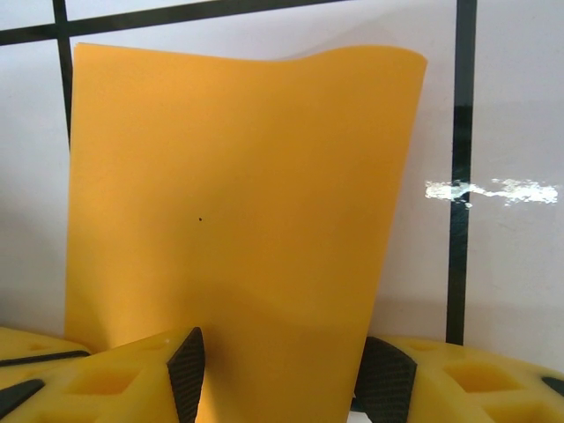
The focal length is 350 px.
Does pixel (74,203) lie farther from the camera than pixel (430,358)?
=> yep
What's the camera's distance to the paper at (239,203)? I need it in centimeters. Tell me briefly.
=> Close to 8.6 centimeters.
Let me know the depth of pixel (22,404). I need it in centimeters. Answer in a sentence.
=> The depth is 5.8 centimeters.
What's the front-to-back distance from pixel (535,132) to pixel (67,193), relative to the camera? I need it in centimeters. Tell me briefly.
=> Looks like 2.6 centimeters.
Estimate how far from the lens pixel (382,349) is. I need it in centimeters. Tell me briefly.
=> 8.2 centimeters, roughly.
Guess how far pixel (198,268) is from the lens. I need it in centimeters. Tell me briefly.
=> 9.1 centimeters from the camera.
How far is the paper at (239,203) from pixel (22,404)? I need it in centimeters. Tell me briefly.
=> approx 5.6 centimeters
